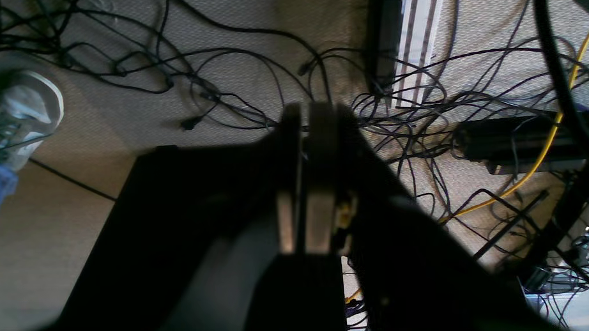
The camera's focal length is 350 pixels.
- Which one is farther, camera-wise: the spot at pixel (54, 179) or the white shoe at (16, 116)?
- the spot at pixel (54, 179)
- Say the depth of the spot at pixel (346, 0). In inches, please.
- 21.7 in
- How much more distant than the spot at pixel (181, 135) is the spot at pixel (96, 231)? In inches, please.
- 11.1 in
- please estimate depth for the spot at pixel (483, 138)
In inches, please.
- 28.6 in
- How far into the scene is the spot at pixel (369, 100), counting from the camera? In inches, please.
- 27.1 in
